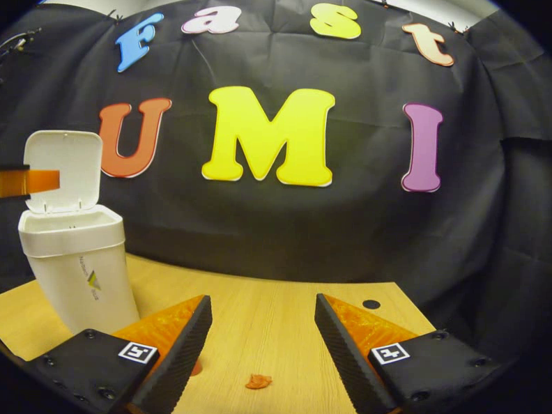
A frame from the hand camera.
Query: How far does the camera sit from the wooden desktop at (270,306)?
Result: 21.5 inches
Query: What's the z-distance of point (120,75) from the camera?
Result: 23.9 inches
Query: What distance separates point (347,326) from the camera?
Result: 4.0 inches
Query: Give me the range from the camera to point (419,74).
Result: 20.6 inches
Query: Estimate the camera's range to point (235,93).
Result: 23.4 inches
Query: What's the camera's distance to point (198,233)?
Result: 26.0 inches
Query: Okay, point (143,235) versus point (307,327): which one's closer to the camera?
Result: point (307,327)
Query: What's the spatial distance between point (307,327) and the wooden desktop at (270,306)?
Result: 5.0 inches
